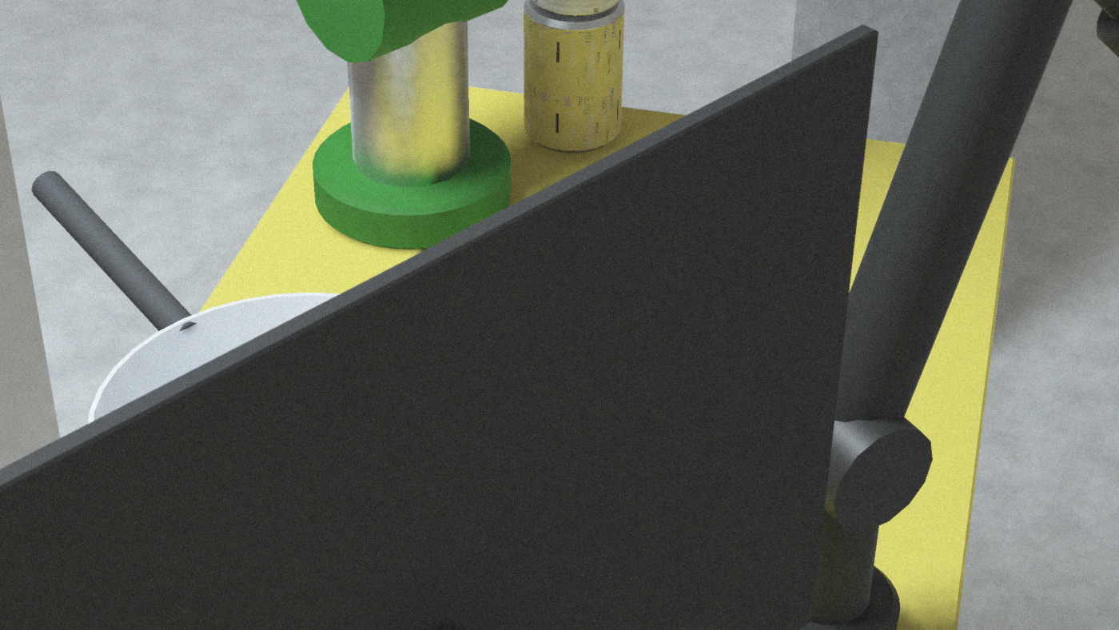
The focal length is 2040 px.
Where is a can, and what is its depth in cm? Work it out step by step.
Pixel: (572, 78)
Edge pixels: (523, 76), (622, 76)
Size in pixels = 622 − 523 = 99 px
True size ≈ 7.3 cm
Distance from the camera = focal length × true size / size in pixels = 2040 × 7.3 / 99 = 150.4 cm
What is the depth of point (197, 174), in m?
2.944
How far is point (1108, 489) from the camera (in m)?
2.400
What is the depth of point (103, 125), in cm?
305.2
